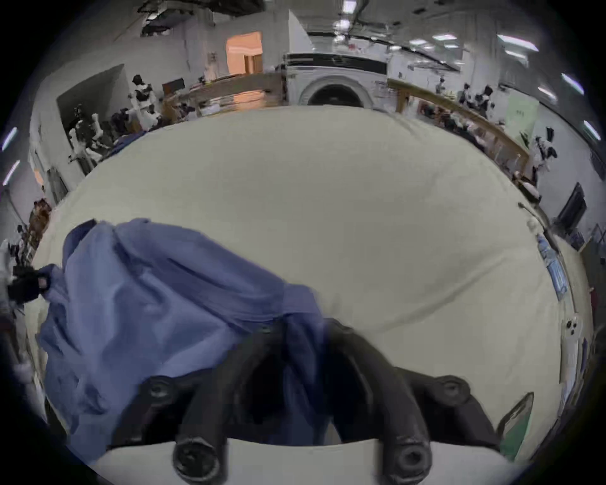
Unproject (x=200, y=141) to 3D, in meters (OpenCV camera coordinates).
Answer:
(-0.248, -0.244, 0.342)

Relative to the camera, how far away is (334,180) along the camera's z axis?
0.21 metres

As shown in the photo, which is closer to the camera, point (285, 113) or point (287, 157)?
point (287, 157)

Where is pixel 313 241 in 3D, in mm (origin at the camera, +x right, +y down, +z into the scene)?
(9, -1, 154)

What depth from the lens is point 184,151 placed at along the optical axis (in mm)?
309

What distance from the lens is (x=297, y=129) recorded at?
34.0 cm

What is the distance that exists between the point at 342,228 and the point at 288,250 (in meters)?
0.05

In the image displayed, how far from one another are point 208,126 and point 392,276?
62.8cm

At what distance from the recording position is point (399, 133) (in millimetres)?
357

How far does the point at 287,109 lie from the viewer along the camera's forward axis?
52.3 centimetres

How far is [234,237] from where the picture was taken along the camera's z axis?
0.16m

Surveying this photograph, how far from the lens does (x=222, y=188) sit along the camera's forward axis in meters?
0.21

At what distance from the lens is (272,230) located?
163 millimetres

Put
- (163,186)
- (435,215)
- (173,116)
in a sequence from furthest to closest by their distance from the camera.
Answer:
(173,116) → (163,186) → (435,215)

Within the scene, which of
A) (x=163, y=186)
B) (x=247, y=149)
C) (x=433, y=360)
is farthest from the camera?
(x=247, y=149)

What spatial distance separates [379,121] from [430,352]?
0.55 m

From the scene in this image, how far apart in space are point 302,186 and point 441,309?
188 mm

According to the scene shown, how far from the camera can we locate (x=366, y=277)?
0.13 metres

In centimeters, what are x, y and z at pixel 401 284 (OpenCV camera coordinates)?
(8.0, 3.3, 12.8)

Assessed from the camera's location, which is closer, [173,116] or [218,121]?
[218,121]

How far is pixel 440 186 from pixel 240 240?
0.29 meters

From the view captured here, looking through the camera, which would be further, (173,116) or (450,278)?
(173,116)

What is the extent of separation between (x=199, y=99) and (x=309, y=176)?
1.49m
